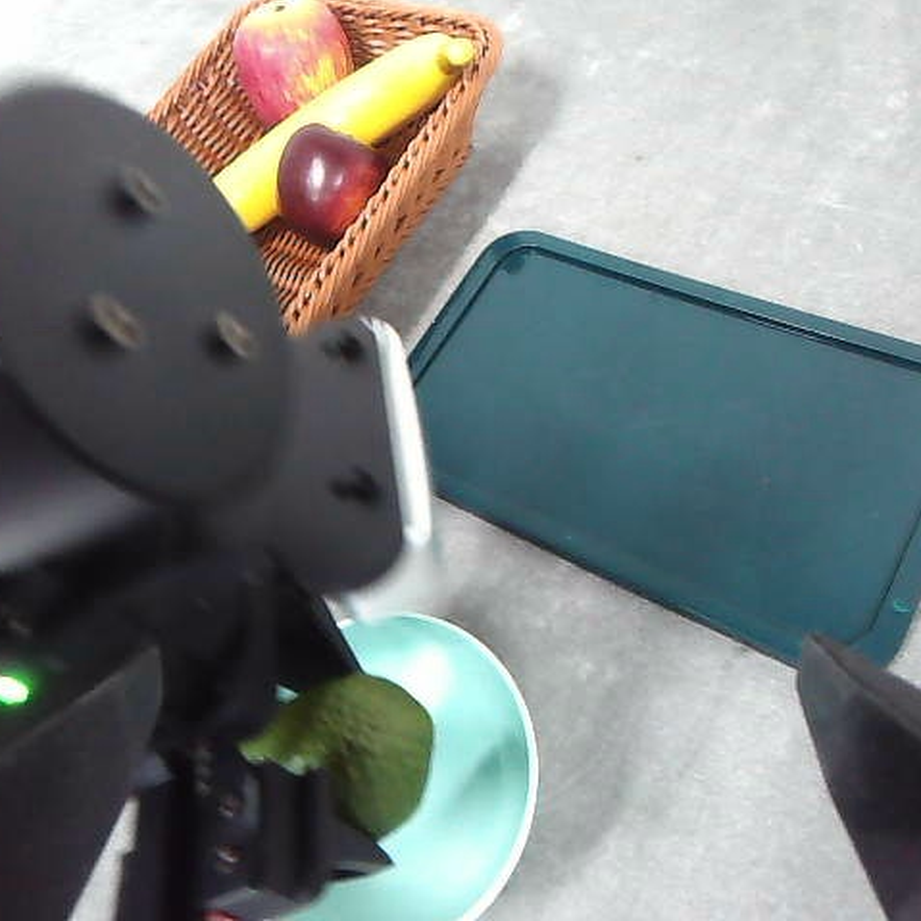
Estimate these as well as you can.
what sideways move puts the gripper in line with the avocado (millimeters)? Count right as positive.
-34
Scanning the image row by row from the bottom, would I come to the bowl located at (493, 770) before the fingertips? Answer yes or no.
Yes.
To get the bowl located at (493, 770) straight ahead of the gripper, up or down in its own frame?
down
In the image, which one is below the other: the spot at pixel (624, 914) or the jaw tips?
The spot at pixel (624, 914).
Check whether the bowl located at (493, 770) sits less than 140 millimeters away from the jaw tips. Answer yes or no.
No.
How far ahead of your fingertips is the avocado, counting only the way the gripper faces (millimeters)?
89
